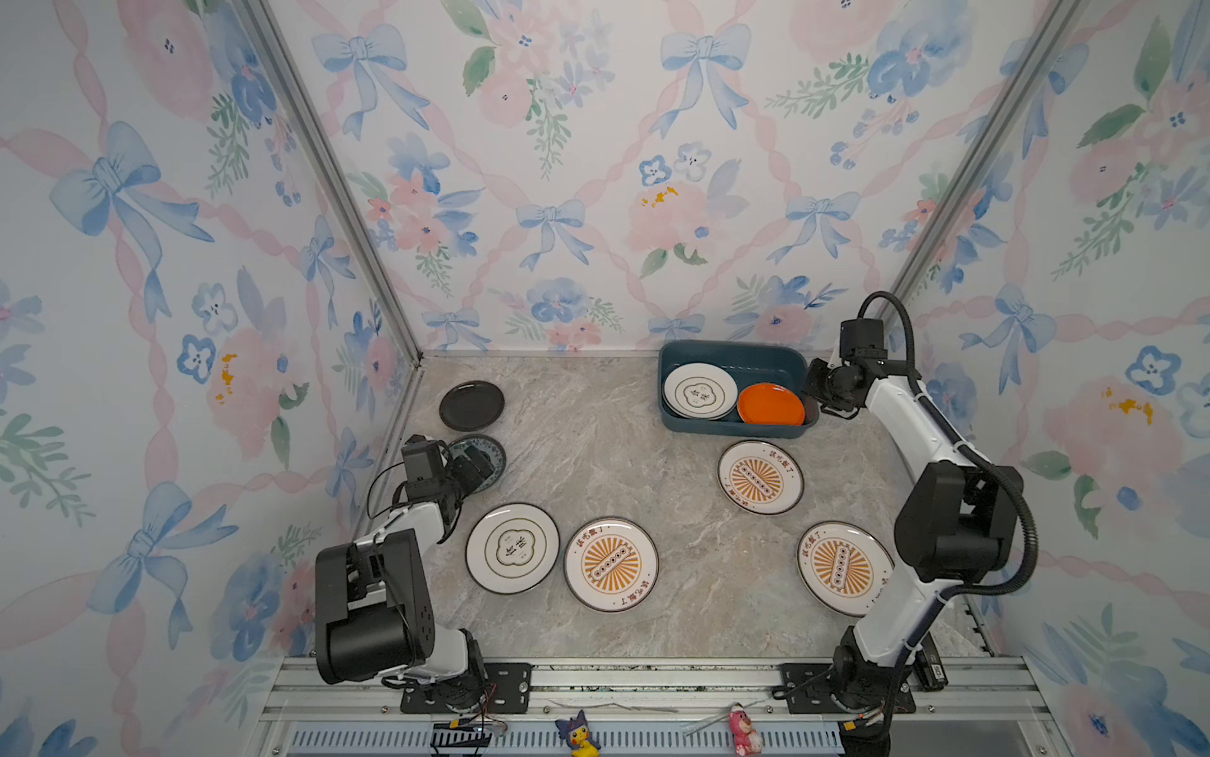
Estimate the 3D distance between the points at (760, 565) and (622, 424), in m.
0.417
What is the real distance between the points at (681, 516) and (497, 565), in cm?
36.9
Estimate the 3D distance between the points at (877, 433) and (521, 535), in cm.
82.7
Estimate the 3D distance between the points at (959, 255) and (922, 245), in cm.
7.5
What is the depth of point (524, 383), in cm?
117.5
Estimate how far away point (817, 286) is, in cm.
111.6
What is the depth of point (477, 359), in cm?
122.1
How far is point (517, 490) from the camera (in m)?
0.985
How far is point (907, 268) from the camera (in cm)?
105.0
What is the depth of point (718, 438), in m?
1.065
